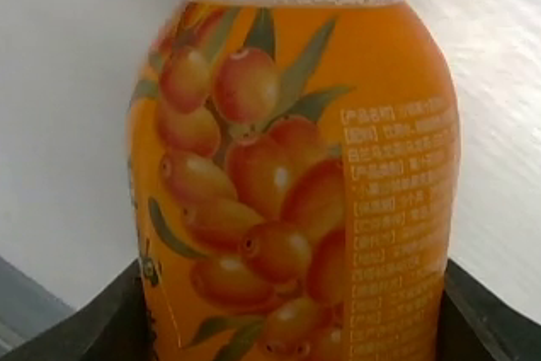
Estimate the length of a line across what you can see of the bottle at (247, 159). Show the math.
Actual size ~ 5.3 cm
Edge pixels: (130, 159), (458, 159)
Size in pixels = 458 - 130 = 328 px
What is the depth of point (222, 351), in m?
0.104
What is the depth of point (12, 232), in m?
0.237
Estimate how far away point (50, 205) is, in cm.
23.3
